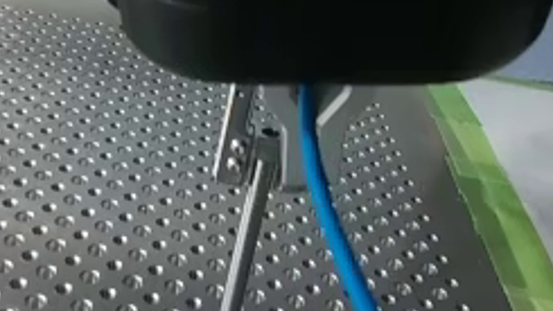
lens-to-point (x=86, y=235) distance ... 35.3 cm
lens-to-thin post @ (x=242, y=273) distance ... 25.0 cm
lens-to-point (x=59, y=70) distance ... 50.9 cm
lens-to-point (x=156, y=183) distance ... 40.5 cm
